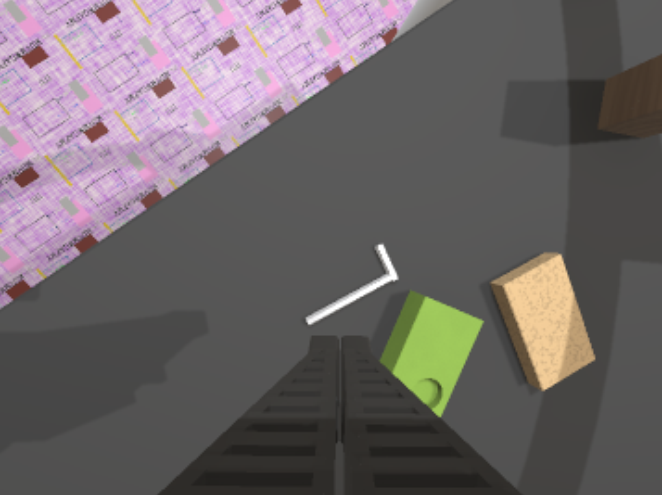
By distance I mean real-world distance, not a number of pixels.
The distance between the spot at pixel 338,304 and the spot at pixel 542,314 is 141 millimeters.
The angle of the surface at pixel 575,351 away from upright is 90 degrees.
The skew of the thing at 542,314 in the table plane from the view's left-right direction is 64 degrees.
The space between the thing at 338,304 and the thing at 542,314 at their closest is 69 millimeters.
